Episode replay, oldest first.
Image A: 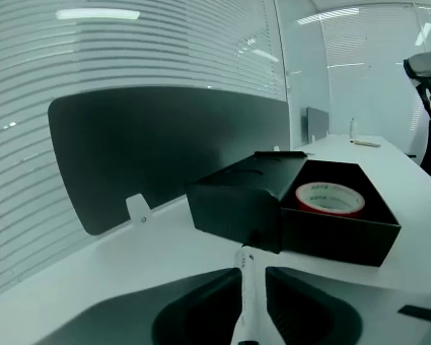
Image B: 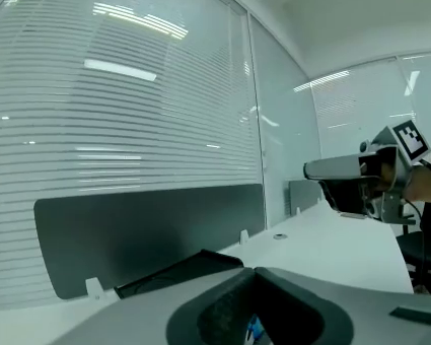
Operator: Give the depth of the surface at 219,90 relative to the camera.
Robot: 62.6 centimeters
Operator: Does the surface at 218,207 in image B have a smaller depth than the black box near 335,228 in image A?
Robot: no
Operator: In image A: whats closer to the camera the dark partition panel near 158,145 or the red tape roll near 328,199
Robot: the red tape roll
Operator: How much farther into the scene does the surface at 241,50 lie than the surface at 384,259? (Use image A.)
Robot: 37.2 centimeters
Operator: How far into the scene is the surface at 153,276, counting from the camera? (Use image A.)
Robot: 15.3 centimeters
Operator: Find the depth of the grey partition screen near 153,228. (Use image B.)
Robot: 38.3 centimeters
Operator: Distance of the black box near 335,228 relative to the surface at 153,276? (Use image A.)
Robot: 20.1 centimeters
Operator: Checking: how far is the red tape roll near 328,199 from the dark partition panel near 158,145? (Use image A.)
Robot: 30.6 centimeters
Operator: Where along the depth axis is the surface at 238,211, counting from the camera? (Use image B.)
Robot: 57.2 centimeters
